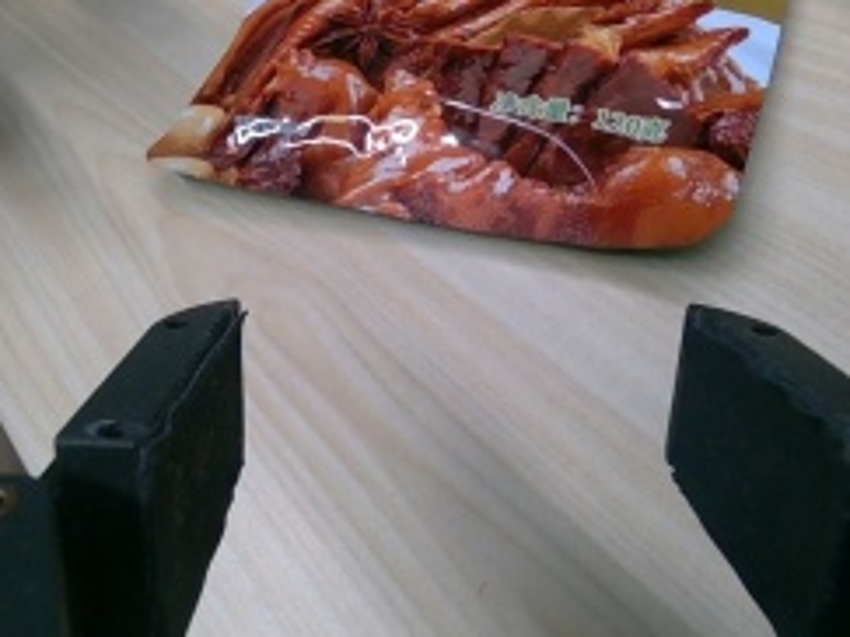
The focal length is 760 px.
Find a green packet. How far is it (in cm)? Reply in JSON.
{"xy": [491, 75], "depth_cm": 19.8}
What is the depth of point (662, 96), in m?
0.182
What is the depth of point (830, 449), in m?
0.069
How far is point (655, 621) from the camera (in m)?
0.131
